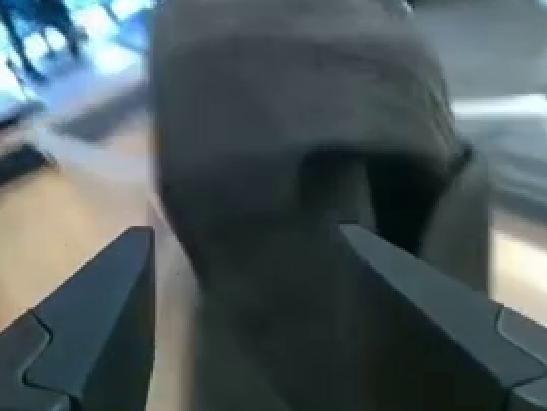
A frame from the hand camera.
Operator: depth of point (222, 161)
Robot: 15.5 centimeters.
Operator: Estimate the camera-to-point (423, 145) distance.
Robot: 18.6 centimeters.
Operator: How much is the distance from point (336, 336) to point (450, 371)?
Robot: 11.6 centimeters.
